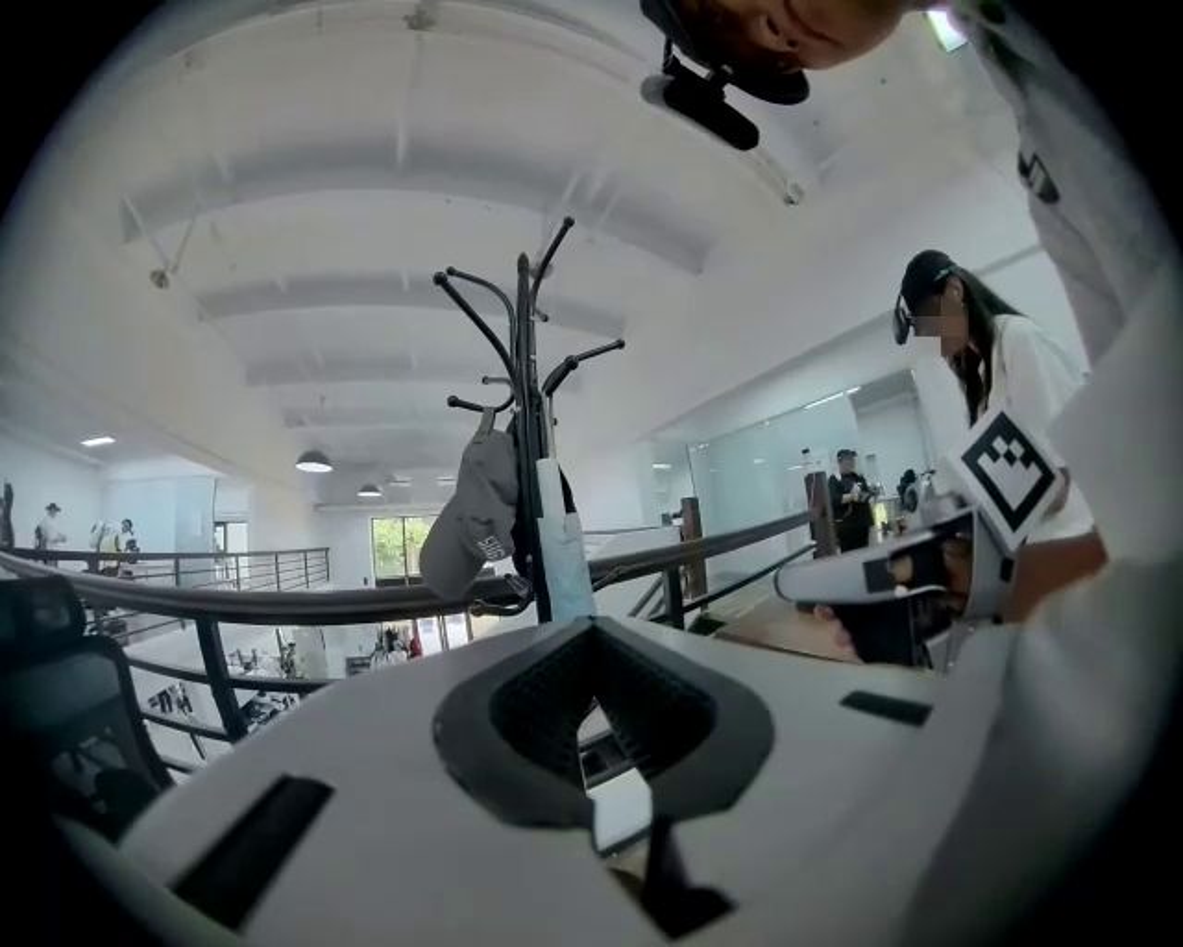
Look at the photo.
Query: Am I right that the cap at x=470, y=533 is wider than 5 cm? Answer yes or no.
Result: Yes.
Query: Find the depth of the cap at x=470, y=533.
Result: Approx. 36 cm.
